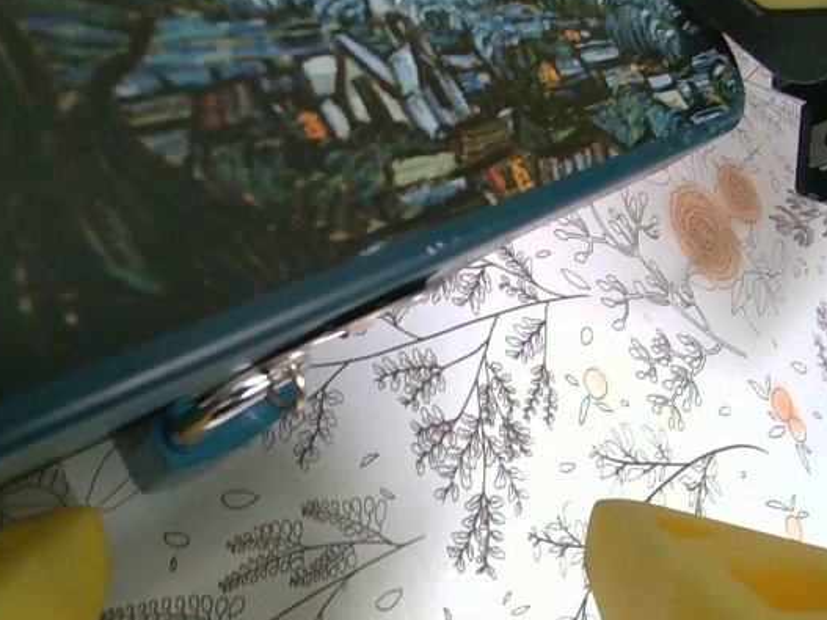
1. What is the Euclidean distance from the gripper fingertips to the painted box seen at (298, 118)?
6.4 cm
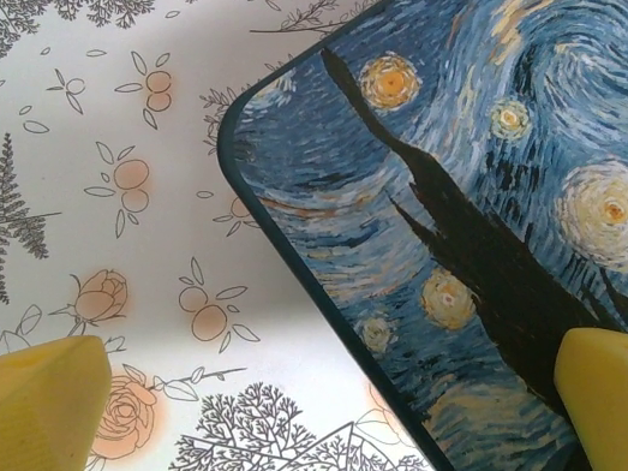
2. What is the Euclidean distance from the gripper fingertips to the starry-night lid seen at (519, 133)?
6.0 cm
